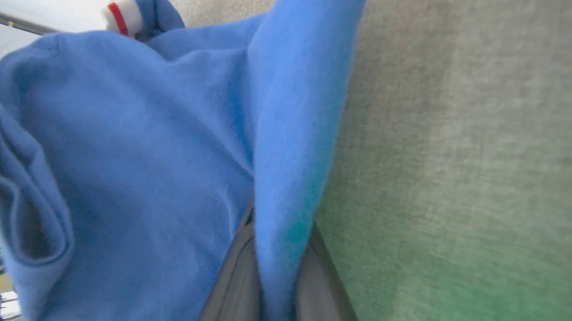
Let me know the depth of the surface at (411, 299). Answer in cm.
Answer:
About 7.7 cm from the camera.
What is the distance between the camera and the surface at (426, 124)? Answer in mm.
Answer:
I'd estimate 72 mm.
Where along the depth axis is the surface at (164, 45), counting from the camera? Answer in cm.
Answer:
Estimated at 13.8 cm.
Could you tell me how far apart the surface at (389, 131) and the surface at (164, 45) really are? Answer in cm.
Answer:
Somewhere around 13.3 cm.
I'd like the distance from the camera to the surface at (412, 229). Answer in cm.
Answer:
Around 7.6 cm.
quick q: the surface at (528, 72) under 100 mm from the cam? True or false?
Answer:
true
